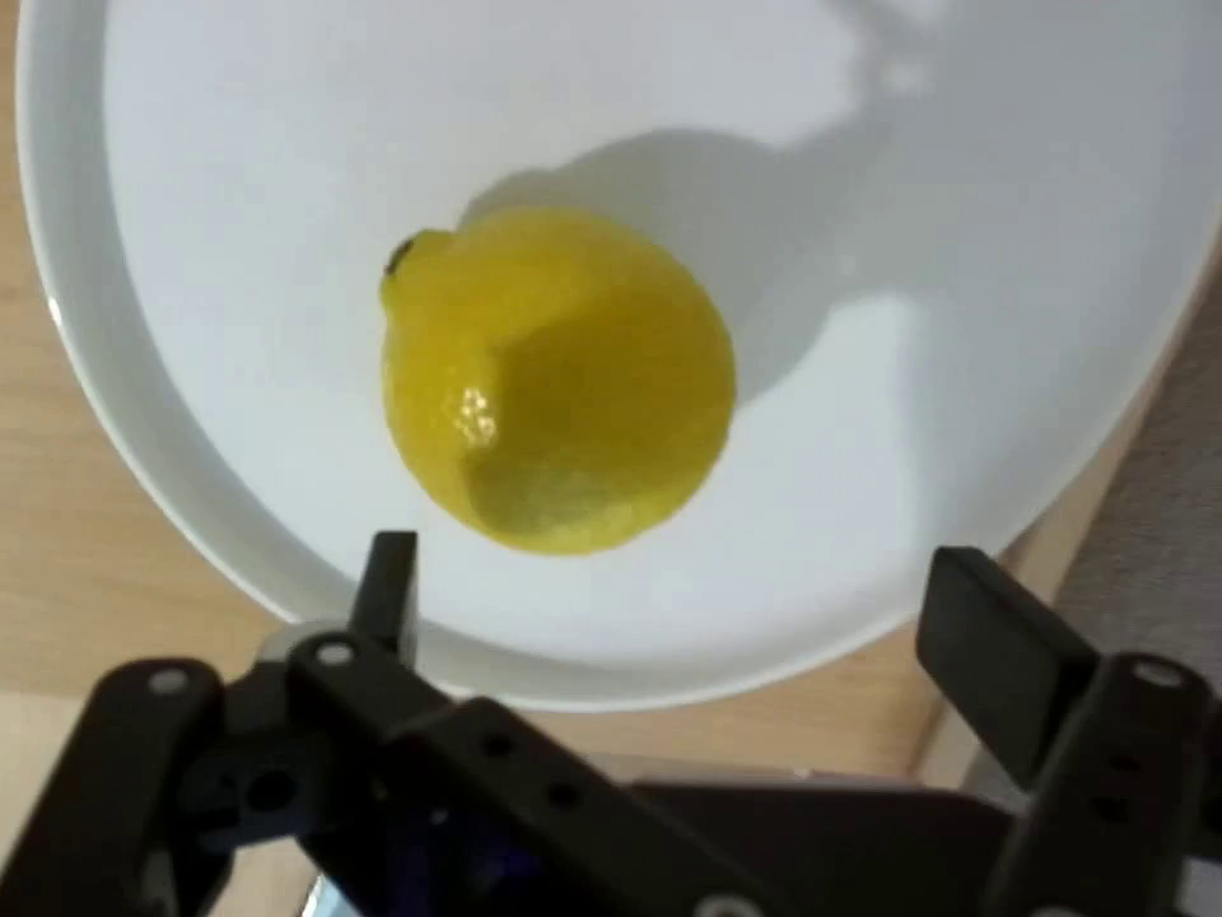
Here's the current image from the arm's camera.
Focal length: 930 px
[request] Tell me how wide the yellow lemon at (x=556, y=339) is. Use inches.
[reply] about 2.7 inches
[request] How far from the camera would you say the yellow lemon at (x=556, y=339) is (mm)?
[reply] about 170 millimeters
